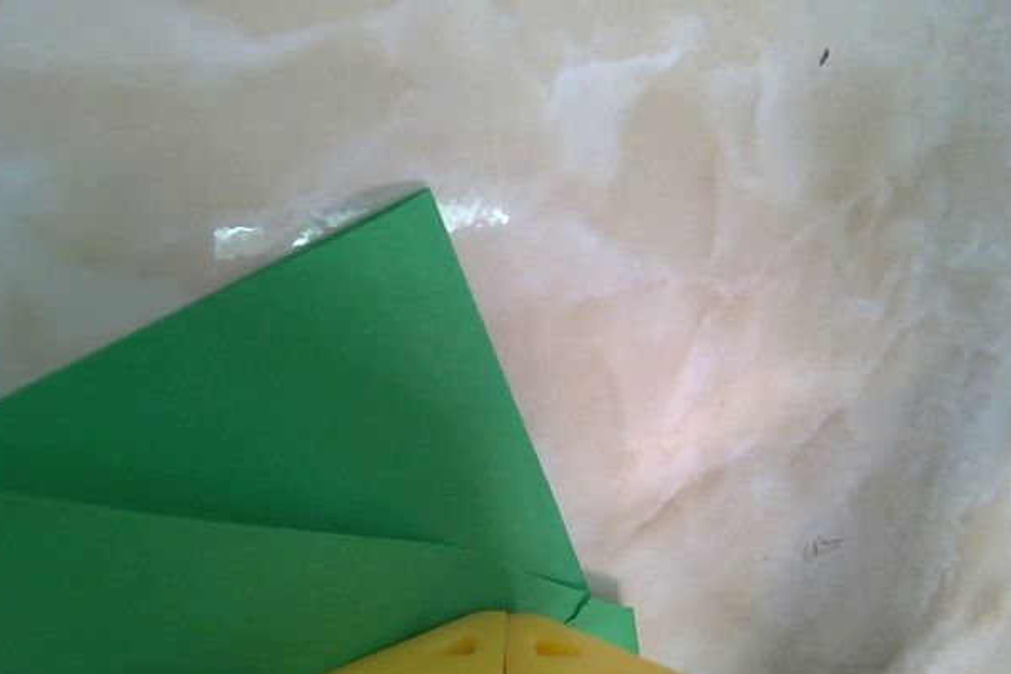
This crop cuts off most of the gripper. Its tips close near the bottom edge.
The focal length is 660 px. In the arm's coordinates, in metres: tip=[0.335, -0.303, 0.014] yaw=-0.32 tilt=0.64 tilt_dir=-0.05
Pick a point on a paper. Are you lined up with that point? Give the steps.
Paper: at (289, 479)
Where the gripper would land if lowered straight down: (503, 643)
Offset right in the image ≈ -0.027 m
Offset up in the image ≈ 0.032 m
Image right, in the arm's axes = (cos(yaw), sin(yaw)) = (cos(-0.32), sin(-0.32)) = (0.949, -0.315)
Image up, in the arm's axes = (-sin(yaw), cos(yaw)) = (0.315, 0.949)
Move = offset right * image right + offset up * image up = -0.027 * (0.949, -0.315) + 0.032 * (0.315, 0.949) = (-0.016, 0.039) m
Goal = tip + move = (0.335, -0.303) + (-0.016, 0.039) = (0.319, -0.264) m
Length of the move = sqrt((-0.016)^2 + 0.039^2) = 0.042 m
Lined up (within 0.02 m)? 0.042 >= 0.02, so no
